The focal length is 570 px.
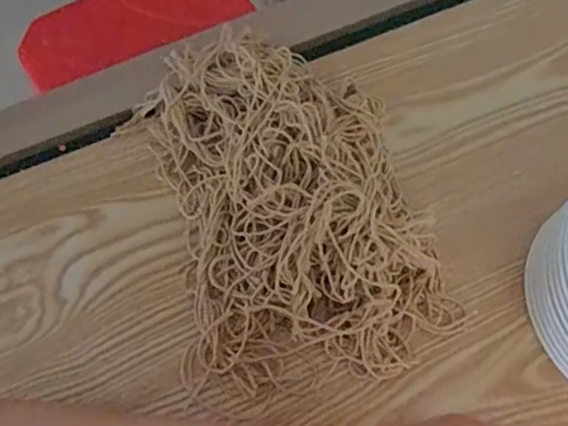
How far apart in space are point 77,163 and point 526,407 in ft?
1.174

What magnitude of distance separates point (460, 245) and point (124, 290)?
9.36 inches

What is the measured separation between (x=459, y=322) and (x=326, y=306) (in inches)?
3.60

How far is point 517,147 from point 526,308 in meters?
0.127

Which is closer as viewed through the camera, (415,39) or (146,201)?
(146,201)

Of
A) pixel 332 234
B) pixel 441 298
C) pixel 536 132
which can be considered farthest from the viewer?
pixel 536 132

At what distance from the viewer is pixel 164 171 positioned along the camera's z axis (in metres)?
0.423

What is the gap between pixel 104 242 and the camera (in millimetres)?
408

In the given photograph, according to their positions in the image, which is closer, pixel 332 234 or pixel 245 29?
pixel 332 234

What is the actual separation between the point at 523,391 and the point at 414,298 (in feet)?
0.294

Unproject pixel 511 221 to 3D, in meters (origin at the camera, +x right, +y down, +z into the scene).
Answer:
(0.164, 0.006, 0.415)

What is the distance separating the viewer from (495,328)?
38.3 centimetres

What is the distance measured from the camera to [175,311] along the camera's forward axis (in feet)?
1.266

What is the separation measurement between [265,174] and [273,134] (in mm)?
26

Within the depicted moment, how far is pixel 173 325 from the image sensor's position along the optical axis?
1.256 feet

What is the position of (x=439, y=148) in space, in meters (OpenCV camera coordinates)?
(0.120, -0.050, 0.442)

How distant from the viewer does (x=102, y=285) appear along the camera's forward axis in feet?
1.298

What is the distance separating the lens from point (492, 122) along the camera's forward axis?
452 mm

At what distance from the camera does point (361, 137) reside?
1.298ft

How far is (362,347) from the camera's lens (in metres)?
0.365

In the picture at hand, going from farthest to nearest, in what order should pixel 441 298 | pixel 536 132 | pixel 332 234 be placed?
1. pixel 536 132
2. pixel 441 298
3. pixel 332 234

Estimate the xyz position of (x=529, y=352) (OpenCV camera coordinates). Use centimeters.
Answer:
(16.1, 9.2, 37.7)

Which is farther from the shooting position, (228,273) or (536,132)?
(536,132)
